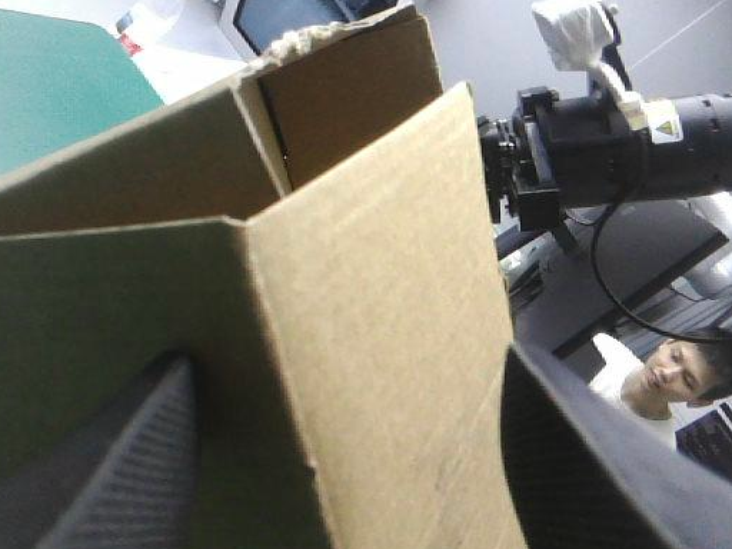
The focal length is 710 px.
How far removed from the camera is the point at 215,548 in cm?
13.3

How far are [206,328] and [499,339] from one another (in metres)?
0.120

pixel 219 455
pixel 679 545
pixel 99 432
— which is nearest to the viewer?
pixel 679 545

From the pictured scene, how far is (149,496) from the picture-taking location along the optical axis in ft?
0.312

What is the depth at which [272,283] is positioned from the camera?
0.350 ft

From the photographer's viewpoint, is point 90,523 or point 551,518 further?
point 551,518

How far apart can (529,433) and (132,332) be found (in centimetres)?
6.7

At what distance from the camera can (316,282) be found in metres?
0.118

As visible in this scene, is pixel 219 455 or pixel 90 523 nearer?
pixel 90 523

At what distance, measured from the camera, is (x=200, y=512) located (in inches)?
5.08

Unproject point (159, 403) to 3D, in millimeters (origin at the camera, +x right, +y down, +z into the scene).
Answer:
(-28, 18, 98)

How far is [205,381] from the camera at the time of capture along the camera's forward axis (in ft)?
0.381

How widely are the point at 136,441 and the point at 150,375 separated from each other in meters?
0.017

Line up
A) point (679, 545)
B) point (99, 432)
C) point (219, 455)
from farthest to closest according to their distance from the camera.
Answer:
point (219, 455)
point (99, 432)
point (679, 545)

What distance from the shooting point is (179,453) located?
10.7cm

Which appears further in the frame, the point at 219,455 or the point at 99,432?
the point at 219,455

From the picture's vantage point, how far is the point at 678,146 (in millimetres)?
484

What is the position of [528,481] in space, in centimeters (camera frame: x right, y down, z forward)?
(2.4, 3.0, 10.9)

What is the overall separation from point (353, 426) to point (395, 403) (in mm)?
19

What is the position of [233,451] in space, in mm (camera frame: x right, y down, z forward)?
(-22, 29, 119)

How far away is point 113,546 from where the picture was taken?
0.082 meters

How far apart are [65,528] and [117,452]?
16 millimetres
